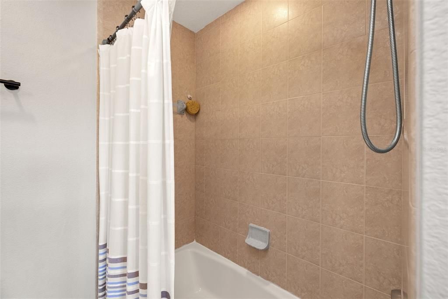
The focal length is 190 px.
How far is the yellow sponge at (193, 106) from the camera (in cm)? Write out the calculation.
Edges: (191, 99), (191, 115)
Real span ≈ 14.9 cm
Apparent span = 115 - 99 = 16 px
Distance = focal length * real span / apparent span = 190 * 14.9 / 16 = 176.9 cm
